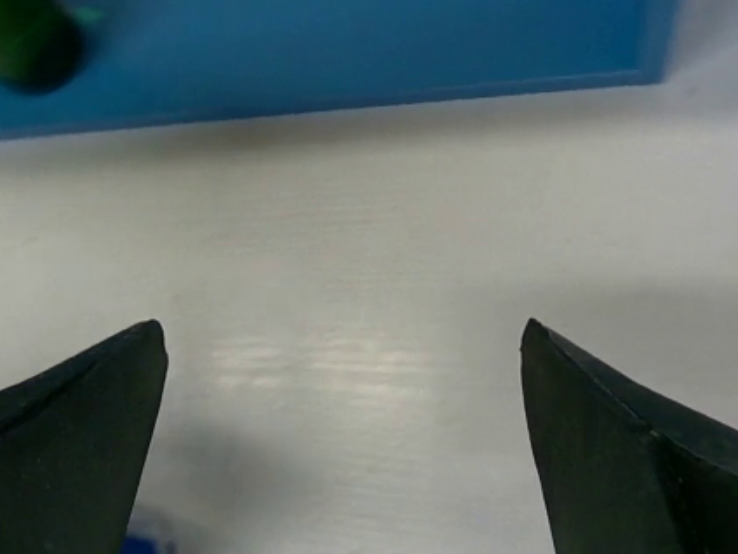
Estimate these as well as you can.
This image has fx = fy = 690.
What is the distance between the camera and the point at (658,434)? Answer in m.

That's 0.085 meters.

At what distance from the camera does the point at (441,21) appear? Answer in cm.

34.3 centimeters or so.

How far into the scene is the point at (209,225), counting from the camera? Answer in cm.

35.5 centimeters from the camera.

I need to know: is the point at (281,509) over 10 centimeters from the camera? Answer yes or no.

yes

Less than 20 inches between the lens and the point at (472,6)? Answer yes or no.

yes

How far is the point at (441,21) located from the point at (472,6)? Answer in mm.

Close to 17 millimeters.

